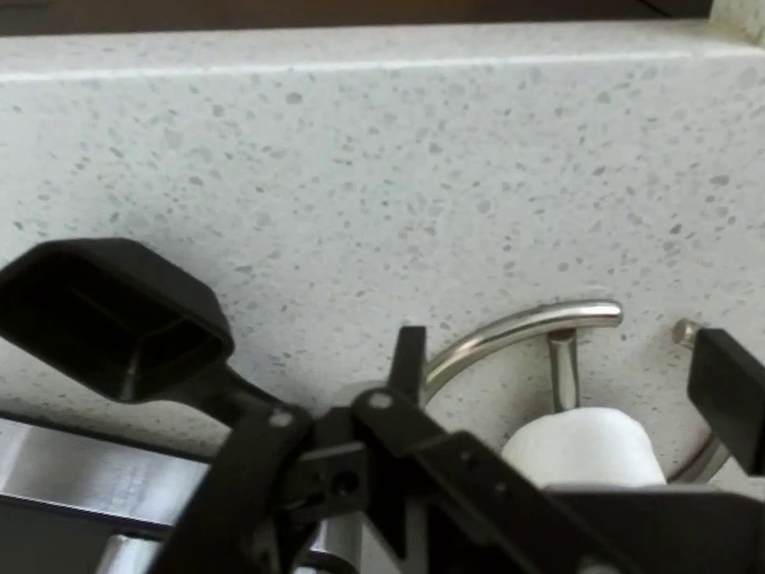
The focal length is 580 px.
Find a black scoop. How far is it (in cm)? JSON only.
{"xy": [107, 311], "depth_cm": 17.4}
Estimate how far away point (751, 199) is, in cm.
17.4
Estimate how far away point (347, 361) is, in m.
0.201
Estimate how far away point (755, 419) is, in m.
0.130
